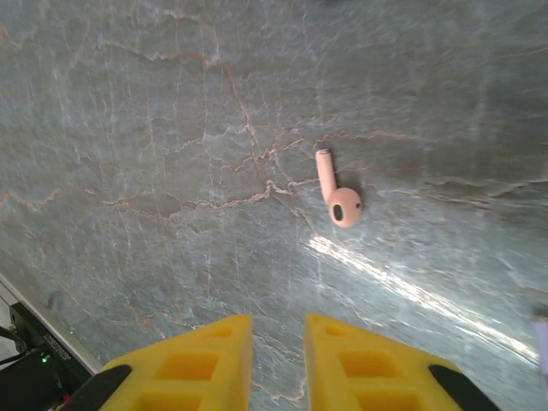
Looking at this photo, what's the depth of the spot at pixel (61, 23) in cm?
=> 22.0 cm
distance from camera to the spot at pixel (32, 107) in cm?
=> 27.0 cm
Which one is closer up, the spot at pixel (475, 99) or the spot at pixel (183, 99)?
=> The spot at pixel (475, 99)
